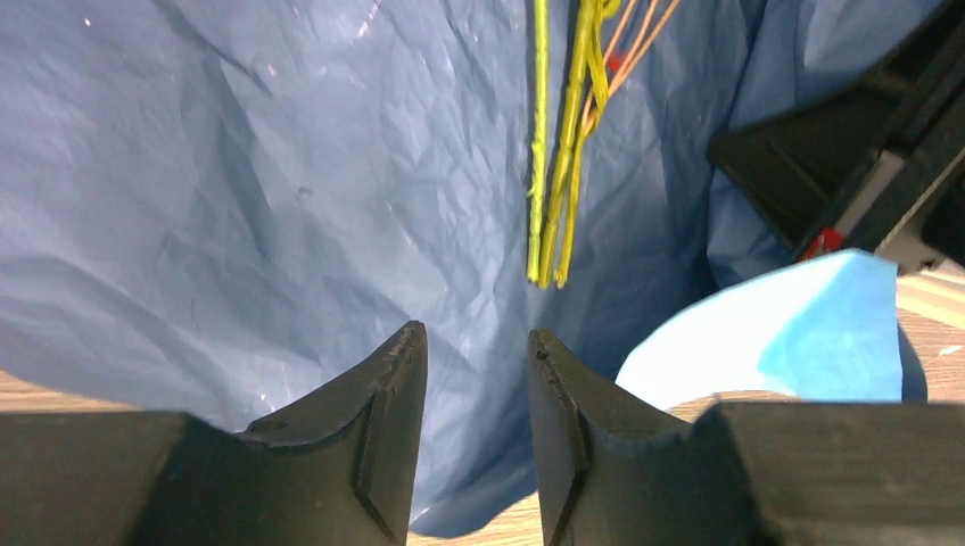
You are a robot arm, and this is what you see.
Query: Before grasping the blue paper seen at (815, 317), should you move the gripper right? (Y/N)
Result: Y
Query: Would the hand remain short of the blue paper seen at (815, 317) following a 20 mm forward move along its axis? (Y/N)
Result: N
